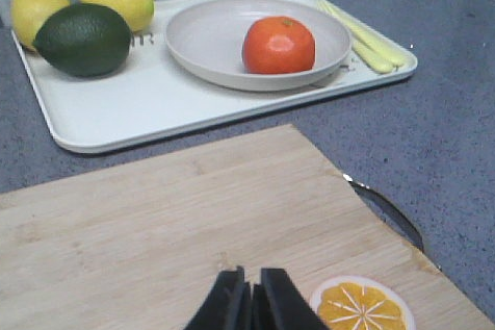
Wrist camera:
direction to move the tray at (150, 101) to reach the orange at (279, 46), left or right: right
The way the tray at (150, 101) must go, vertically in the frame, to land at the plate at (205, 35) is up.
the location of the plate at (205, 35) relative to the orange at (279, 46), in camera left/right, up/down, forward/back: 3.1 inches left, 1.8 inches up and 5.0 inches forward
